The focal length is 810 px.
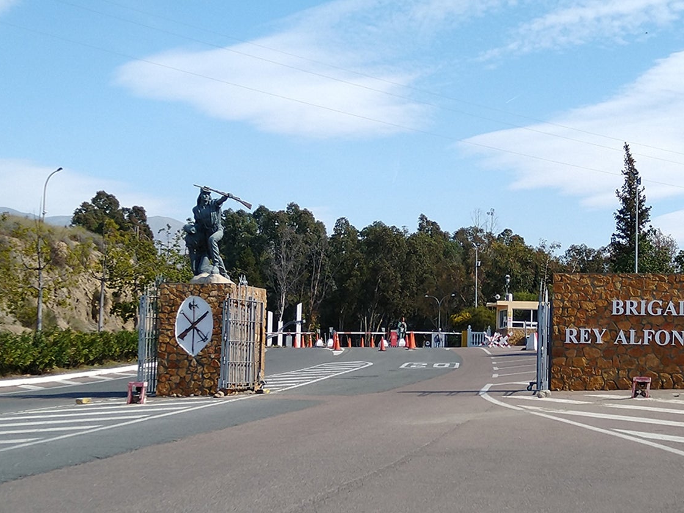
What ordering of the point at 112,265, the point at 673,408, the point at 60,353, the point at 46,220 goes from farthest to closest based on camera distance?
the point at 46,220, the point at 112,265, the point at 60,353, the point at 673,408

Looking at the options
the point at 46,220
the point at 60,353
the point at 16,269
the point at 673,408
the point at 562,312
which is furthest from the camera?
the point at 46,220

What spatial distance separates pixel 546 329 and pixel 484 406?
11.9 ft

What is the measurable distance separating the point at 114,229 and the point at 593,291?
3223 centimetres

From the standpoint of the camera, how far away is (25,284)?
114 ft

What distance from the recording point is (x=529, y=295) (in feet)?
250

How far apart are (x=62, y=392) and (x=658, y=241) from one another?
60667 mm

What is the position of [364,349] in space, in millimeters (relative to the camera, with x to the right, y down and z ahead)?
(1294, 5233, 45610)

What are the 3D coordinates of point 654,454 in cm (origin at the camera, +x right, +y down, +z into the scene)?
(408, 258, 1055)

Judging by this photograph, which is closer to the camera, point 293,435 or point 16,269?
point 293,435

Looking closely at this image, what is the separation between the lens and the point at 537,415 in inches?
605

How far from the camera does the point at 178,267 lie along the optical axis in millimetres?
51517

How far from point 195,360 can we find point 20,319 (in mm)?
26172

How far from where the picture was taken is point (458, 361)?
113ft

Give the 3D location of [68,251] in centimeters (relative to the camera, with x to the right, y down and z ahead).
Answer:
(-1496, -28, 4397)

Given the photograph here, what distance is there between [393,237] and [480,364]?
158 feet

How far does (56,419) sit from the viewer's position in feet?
49.9

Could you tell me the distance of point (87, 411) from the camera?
55.3 feet

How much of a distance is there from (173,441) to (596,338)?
1168 centimetres

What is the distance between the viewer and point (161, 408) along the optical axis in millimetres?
17148

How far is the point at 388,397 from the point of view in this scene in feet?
63.7

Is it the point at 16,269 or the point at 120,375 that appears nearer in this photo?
the point at 120,375

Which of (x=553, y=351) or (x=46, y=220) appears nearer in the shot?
(x=553, y=351)
